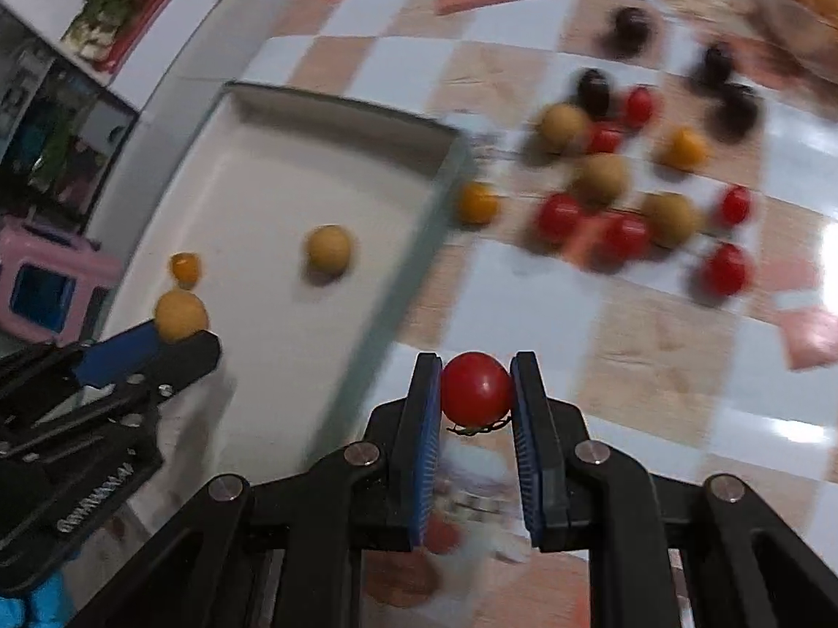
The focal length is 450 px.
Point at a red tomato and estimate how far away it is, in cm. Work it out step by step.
Location: (474, 384)
Opposite edges: (476, 352), (476, 428)
Size in pixels = 428 − 352 = 76 px
True size ≈ 1.9 cm
Depth = focal length × true size ÷ size in pixels = 450 × 1.9 ÷ 76 = 11.2 cm
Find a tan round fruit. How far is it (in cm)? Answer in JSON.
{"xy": [181, 315], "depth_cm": 16.2}
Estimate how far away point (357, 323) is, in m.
0.223
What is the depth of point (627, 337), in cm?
19.0
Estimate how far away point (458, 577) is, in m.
0.171
